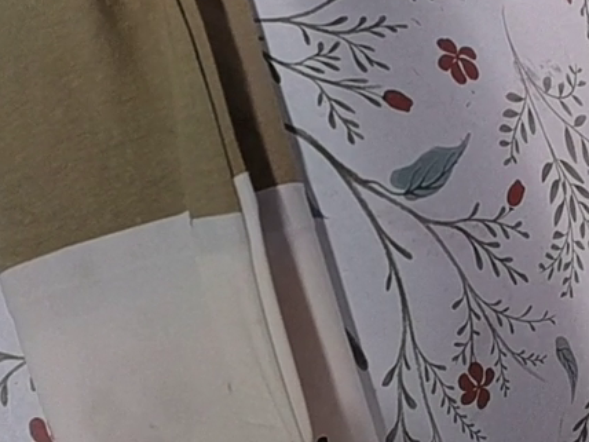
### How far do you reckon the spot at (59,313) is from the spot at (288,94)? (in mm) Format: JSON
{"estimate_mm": 86}

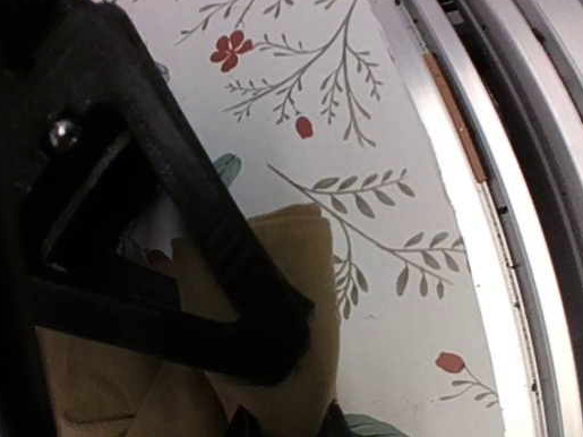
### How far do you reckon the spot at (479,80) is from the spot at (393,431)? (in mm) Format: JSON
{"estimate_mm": 124}

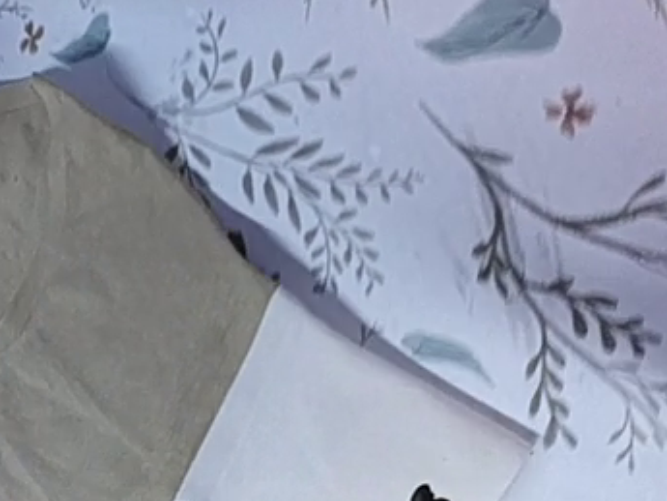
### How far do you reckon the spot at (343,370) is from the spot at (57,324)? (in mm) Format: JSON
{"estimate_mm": 100}

